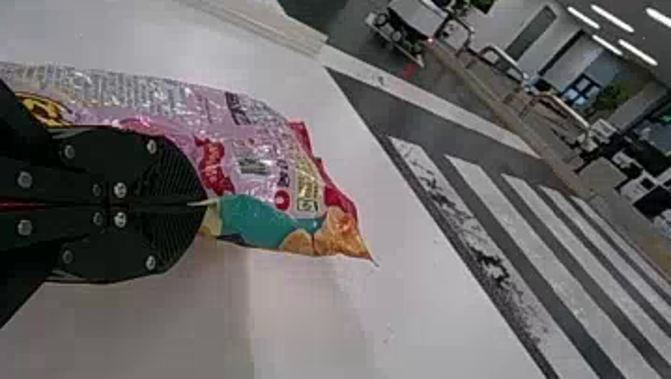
The spot at (415, 310) or the spot at (174, 331), which one's closer?
Answer: The spot at (174, 331).
the spot at (477, 266) vs the spot at (563, 49), which is further away
Answer: The spot at (563, 49).
Please compute the straight-line distance between the spot at (477, 266) and the spot at (159, 116).
Answer: 227.7 centimetres.
Straight-line distance, the spot at (415, 310) to the spot at (174, 331)?
Answer: 21.9 centimetres.
How far would I have to move to get from the spot at (273, 320) to the spot at (563, 49) in a straight line?
Answer: 1656.1 centimetres.
If I'm looking through this camera, how far away is the spot at (449, 155)?
Answer: 350.4 centimetres.
